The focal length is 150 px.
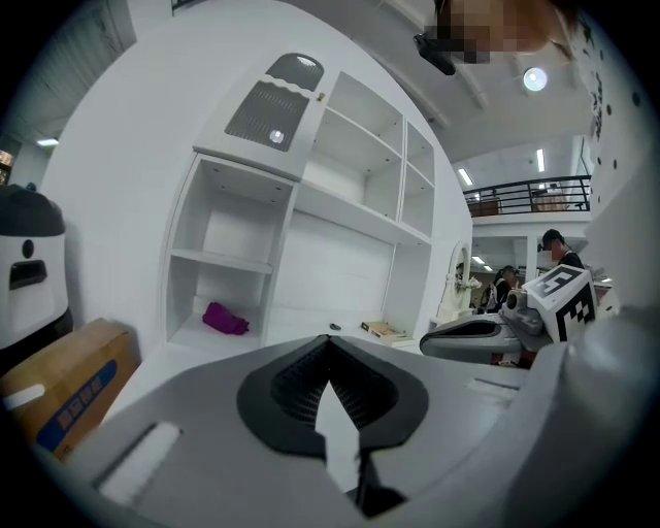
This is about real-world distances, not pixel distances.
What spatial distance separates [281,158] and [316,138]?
1.111 ft

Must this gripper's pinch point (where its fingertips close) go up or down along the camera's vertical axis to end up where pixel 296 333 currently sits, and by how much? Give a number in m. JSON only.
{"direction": "down", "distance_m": 0.225}

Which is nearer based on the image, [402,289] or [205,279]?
[205,279]

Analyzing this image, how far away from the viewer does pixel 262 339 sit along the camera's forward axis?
0.38 meters

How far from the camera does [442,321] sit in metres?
1.18

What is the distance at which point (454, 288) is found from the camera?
52.31 inches

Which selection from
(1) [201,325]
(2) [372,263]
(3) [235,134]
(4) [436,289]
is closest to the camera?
(3) [235,134]

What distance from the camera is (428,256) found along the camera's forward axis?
70.5 centimetres

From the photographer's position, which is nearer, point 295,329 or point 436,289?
point 295,329

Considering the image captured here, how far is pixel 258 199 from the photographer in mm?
524

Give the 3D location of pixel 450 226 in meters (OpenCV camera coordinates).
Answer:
(1.211, -0.349, 1.305)

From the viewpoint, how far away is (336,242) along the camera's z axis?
0.73 meters

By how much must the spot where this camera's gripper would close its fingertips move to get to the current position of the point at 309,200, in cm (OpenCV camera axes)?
(-7.2, -26.1, 39.9)

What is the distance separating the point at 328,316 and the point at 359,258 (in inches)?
12.94

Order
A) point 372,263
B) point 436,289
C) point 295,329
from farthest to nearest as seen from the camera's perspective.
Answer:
point 436,289 > point 372,263 > point 295,329

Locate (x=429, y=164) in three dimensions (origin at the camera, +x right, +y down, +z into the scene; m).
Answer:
(0.605, -0.583, 0.750)

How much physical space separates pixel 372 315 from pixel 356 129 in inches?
35.31

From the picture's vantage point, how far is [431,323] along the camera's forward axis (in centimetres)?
124.0

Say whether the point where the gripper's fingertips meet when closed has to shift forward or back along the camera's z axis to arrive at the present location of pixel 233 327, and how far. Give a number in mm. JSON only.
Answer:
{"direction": "forward", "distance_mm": 327}

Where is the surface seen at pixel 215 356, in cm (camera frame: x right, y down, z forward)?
(-28.6, 24.0, 30.5)

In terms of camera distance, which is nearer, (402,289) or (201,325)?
(201,325)

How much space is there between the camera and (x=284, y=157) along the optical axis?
0.35 metres

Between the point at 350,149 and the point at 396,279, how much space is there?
0.72m

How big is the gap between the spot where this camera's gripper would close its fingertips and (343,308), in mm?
692

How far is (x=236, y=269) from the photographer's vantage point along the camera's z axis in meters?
0.54

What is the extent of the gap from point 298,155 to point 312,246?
0.38 meters

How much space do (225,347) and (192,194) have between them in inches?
16.42
